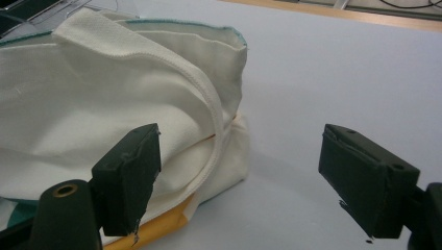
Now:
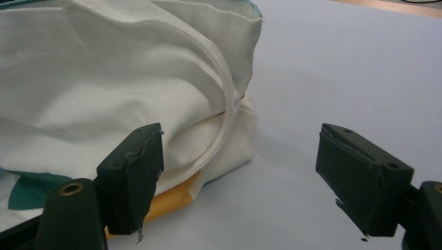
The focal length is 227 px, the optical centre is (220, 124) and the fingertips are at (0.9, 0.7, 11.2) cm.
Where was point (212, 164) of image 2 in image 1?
[206, 184]
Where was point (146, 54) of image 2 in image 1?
[138, 82]
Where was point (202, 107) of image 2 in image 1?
[193, 133]
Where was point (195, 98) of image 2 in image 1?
[185, 124]
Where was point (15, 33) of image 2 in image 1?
[11, 69]
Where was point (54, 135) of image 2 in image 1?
[51, 162]
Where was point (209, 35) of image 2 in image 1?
[198, 62]
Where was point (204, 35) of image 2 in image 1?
[193, 63]
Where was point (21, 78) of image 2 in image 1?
[16, 109]
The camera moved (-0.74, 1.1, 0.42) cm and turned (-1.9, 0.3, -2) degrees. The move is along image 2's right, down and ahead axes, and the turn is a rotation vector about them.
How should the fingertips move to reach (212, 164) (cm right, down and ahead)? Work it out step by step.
Match in image 1: (206, 184)
Lens distortion: small, but the parallax is too slight for a reliable depth
Depth ~ 18.2 cm
Right of the camera = (x - centre x) * depth / focal length = (212 - 220) * 18.2 / 227 = -0.6 cm
Down from the camera = (y - centre y) * depth / focal length = (164 - 124) * 18.2 / 227 = 3.2 cm
From the fingertips = (right, down, depth) - fingertips = (-0.6, 3.2, 18.2) - (0.9, 0.7, 11.2) = (-1.5, 2.5, 7.0) cm
Is that point where the fingertips would close? no
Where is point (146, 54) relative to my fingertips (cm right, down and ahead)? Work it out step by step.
Match in image 1: (138, 82)
Lens distortion: small
Without the rotation = (138, 82) rotated by (1.9, -0.3, 2) degrees = (138, 71)
Parallax in y = 71 - 54 = 17 px
Pixels from centre = 71 - 124 = -53 px
Depth = (focal length * move down - pixels from centre * move ahead) / parallax = (227 * 1.1 - (-53) * 0.42) / 17 = (249.7 - (-22.26)) / 17 = 271.96 / 17 = 16.0 cm
Right of the camera = (x - centre x) * depth / focal length = (146 - 220) * 16.0 / 227 = -5.2 cm
Down from the camera = (y - centre y) * depth / focal length = (54 - 124) * 16.0 / 227 = -4.9 cm
From the fingertips = (right, down, depth) - fingertips = (-5.2, -4.9, 16.0) - (0.9, 0.7, 11.2) = (-6.1, -5.6, 4.8) cm
Is that point where the fingertips would close? no
